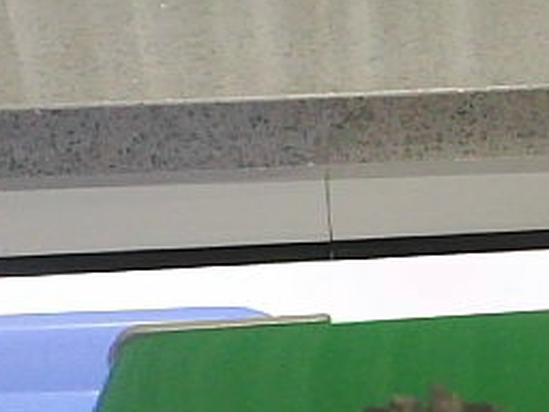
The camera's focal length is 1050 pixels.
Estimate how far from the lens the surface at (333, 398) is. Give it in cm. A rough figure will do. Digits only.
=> 34
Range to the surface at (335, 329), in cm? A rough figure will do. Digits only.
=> 38
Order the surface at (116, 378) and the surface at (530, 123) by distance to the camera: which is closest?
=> surface at (116, 378)
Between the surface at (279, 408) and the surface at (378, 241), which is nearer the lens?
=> surface at (279, 408)
